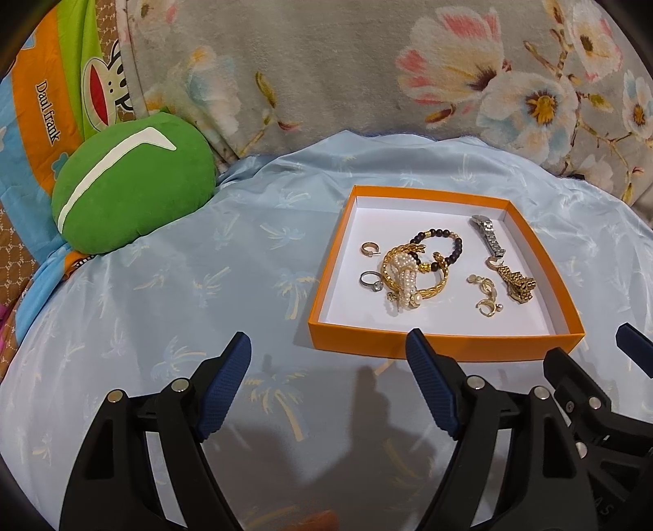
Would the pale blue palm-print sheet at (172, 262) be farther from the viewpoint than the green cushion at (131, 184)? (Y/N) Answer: N
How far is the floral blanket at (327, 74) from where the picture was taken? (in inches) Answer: Approx. 12.1 in
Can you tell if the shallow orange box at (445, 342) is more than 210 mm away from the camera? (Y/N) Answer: N
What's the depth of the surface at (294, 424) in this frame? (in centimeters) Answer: Approx. 12.4 cm
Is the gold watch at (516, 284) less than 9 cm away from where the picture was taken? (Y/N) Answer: N
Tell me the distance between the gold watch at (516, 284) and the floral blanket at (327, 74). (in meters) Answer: Approx. 0.380 m
